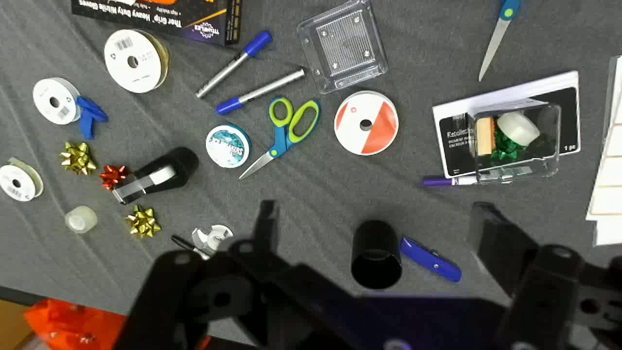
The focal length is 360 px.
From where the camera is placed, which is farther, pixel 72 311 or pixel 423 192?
pixel 72 311

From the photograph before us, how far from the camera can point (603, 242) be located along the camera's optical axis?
0.602m

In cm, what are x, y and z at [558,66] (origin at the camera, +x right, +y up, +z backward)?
(35.4, 15.8, -51.0)

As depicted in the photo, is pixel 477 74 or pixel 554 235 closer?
pixel 477 74

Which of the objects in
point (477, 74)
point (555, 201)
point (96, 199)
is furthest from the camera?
point (96, 199)

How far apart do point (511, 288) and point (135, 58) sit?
0.633 metres

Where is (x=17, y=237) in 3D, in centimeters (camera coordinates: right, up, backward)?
(-67.7, -13.9, -82.3)

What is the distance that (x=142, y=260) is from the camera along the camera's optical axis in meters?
0.791

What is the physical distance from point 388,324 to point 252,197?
617 millimetres

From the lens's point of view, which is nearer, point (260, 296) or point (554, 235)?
point (260, 296)

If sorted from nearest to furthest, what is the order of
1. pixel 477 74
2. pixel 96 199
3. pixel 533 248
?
pixel 533 248 → pixel 477 74 → pixel 96 199

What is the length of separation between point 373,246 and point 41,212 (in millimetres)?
721

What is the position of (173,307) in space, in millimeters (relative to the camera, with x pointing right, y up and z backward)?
(-34, -32, -87)

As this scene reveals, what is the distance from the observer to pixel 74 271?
841 mm

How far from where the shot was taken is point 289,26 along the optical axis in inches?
21.45

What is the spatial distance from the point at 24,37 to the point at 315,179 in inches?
22.14

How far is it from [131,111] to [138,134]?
44 mm

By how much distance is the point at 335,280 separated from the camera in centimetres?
72.4

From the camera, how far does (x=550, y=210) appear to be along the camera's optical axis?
0.596 meters

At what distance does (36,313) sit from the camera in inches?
48.80

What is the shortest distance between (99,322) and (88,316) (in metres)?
0.043

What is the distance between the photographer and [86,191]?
2.415ft

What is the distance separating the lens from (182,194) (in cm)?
70.1
